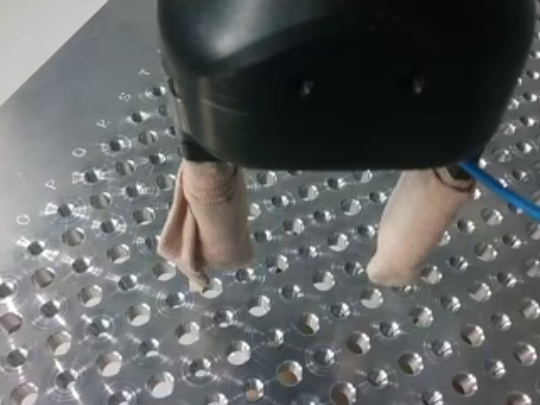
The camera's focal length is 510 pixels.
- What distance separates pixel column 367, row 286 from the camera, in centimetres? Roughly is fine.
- Close to 20 cm.
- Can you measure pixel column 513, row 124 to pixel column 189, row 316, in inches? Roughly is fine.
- Just about 8 in.
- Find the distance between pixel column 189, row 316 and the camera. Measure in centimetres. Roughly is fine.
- 19 cm from the camera.
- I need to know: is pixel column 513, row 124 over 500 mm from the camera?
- No.
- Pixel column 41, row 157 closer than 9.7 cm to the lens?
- No.
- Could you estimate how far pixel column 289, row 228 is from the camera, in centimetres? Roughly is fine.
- The depth is 22 cm.
